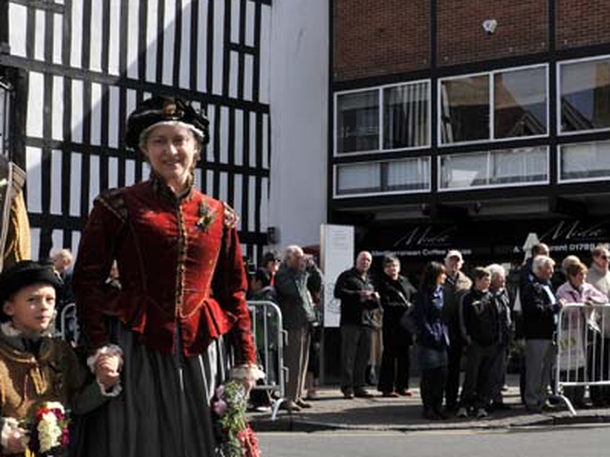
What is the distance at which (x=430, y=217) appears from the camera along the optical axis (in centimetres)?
2758

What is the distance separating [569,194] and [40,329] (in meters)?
21.9

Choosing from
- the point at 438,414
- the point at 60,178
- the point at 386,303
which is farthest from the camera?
the point at 60,178

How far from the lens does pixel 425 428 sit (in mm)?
11759

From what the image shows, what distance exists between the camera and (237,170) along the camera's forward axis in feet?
92.9

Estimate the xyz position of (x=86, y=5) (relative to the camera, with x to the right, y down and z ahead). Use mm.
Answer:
(-4922, -5027, 25594)

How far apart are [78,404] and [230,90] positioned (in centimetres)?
2454

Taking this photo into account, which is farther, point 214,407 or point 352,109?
point 352,109

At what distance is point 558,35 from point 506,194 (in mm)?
3772

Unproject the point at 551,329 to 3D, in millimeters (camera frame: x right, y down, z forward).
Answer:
(2771, 1136, 12695)

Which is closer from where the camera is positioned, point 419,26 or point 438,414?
point 438,414

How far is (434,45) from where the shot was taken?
90.3 feet

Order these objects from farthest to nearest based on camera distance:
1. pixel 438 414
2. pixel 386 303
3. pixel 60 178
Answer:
pixel 60 178 → pixel 386 303 → pixel 438 414

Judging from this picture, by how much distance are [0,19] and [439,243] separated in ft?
36.5

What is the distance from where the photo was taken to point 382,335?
15685 mm

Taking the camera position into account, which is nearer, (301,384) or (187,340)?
(187,340)

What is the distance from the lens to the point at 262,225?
2854 centimetres

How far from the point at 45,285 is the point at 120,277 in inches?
12.2

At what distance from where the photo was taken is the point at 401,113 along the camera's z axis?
92.5 feet

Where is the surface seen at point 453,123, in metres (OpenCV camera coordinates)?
(3.57, -2.54, 27.19)

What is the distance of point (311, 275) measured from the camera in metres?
14.1

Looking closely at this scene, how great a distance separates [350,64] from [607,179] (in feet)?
25.8

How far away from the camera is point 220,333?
431 centimetres
